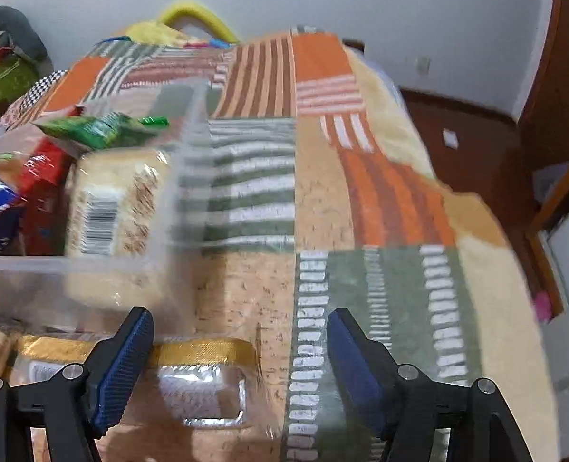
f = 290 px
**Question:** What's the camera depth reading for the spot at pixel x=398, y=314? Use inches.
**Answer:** 5.2

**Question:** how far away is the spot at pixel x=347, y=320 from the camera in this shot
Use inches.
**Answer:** 4.1

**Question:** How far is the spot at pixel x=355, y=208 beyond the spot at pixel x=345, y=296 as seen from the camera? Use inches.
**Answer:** 1.2

